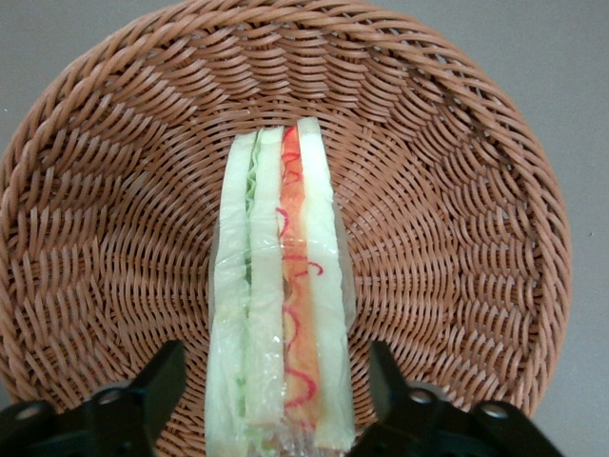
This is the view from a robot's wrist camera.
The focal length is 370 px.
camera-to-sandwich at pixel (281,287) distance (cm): 13
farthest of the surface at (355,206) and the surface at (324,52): surface at (355,206)
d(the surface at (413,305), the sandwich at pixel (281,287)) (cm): 12
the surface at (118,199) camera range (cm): 22
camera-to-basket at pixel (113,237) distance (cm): 22
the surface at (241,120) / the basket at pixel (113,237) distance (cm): 10
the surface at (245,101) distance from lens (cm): 21
